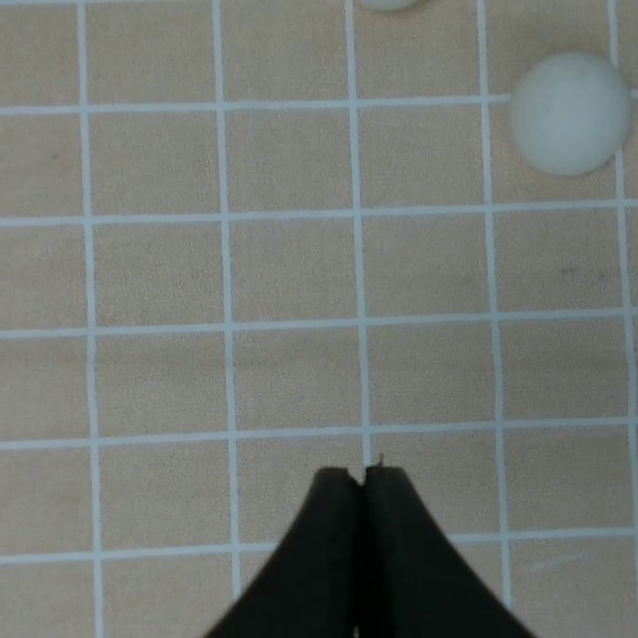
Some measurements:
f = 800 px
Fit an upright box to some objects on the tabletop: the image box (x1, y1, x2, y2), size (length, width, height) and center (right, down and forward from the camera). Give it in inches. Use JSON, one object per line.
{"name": "white ball", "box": [508, 53, 632, 176], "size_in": [1.5, 1.4, 1.4], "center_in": [3.2, -2.6, 10.6]}

